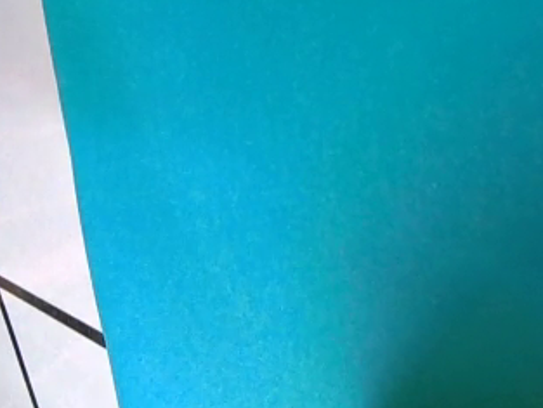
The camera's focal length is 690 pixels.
- Between point <136, 65> and point <542, 386>, which is at greater depth? Tell me briefly.
- Point <136, 65> is farther.
- Between point <124, 148> and point <92, 290>, which is at greater depth? Tell me briefly.
- Point <92, 290> is farther.
- Using depth, how far is point <299, 101> from point <542, 386>, in cm? Tell me briefly.
- Best guess: 4.1 cm.
- camera to point <353, 32> distance pls
Use cm. Tell me briefly.
- Close to 7.0 cm.
